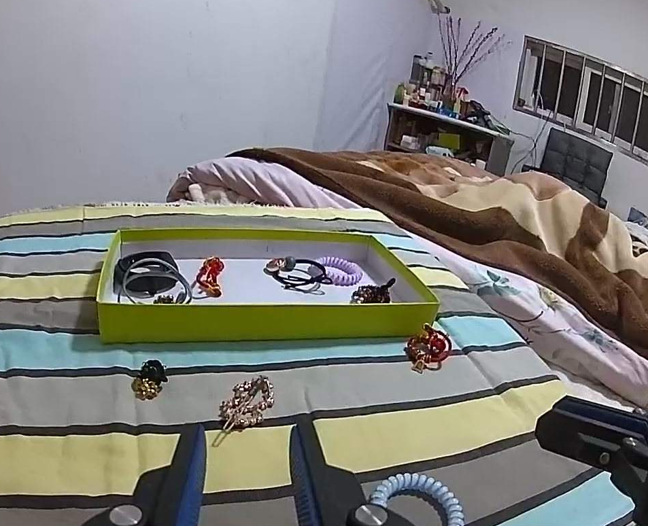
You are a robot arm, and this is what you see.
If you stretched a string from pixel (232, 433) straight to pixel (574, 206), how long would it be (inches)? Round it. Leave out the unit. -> 38
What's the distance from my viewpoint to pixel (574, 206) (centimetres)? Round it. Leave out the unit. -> 88
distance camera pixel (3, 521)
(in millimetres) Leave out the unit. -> 126
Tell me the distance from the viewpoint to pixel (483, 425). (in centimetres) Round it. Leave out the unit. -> 27
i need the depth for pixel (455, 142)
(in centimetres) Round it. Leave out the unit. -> 254
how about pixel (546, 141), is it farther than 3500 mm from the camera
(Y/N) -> N
